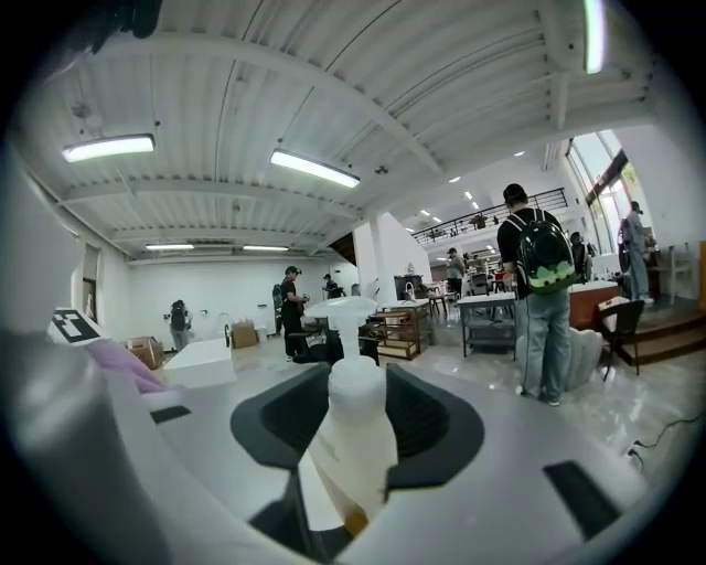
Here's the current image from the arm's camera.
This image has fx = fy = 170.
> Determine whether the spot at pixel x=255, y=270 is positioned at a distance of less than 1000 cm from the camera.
Yes
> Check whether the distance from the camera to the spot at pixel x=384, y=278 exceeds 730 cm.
No
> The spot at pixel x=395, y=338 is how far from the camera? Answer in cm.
About 287.9 cm.
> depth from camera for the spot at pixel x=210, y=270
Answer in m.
3.811 m, roughly.
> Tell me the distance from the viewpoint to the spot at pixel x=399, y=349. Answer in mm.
Estimated at 2385 mm.
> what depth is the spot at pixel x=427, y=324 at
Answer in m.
I'd estimate 2.660 m.
